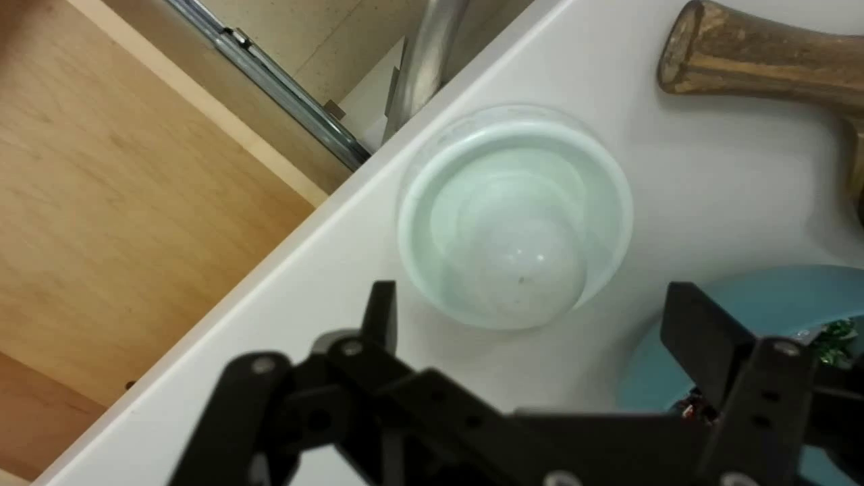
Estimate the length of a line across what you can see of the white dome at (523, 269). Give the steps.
Physical span ≈ 5.0 cm
Edges: (496, 207), (547, 321)
Span in pixels = √((547 − 496)² + (321 − 207)²) = 125 px
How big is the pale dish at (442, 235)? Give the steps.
Physical span ≈ 10.4 cm
Edges: (413, 284), (608, 153)
Span in pixels = √((608 − 413)² + (284 − 153)²) = 235 px
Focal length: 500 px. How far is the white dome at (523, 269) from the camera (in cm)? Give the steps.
Depth = focal length × physical span / span in pixels = 500 × 5.0 / 125 = 20.0 cm
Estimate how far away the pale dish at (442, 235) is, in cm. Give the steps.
Depth = focal length × physical span / span in pixels = 500 × 10.4 / 235 = 22.1 cm
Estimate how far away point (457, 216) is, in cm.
21.7
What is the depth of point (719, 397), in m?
0.130
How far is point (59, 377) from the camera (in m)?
0.488
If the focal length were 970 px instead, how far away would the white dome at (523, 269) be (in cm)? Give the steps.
Depth = focal length × physical span / span in pixels = 970 × 5.0 / 125 = 38.8 cm
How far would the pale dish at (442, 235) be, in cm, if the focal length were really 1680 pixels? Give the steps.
Depth = focal length × physical span / span in pixels = 1680 × 10.4 / 235 = 74.3 cm
